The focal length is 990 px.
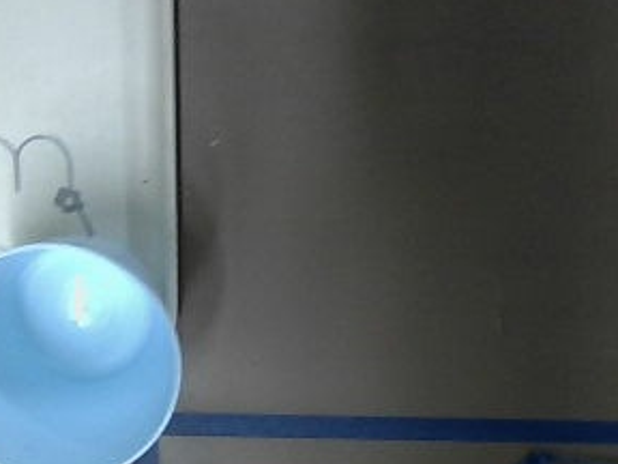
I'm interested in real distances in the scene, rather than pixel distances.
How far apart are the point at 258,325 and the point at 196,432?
0.051 metres

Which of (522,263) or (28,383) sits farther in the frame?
(522,263)

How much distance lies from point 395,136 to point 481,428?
0.399 feet

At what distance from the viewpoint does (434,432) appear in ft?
1.310

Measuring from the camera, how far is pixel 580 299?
1.303 ft

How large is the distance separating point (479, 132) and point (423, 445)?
0.125m

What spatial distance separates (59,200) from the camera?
1.213 feet

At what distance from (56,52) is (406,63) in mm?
127

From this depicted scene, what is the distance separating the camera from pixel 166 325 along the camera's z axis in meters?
0.300

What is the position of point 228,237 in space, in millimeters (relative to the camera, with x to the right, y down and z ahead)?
(-31, 2, 380)

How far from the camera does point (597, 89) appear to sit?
0.385m

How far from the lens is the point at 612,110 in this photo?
38.7 centimetres

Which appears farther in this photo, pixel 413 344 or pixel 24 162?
pixel 413 344

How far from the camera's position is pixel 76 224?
1.220ft

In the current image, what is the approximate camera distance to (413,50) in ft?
1.234

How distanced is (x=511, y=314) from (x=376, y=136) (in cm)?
8.8

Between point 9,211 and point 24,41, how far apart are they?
0.062 m

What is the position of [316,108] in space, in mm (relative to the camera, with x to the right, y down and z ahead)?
(2, -45, 376)

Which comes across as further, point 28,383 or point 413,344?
point 413,344

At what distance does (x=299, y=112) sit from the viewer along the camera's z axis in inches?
14.77

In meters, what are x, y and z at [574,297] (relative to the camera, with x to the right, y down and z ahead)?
(0.102, 0.026, 0.397)
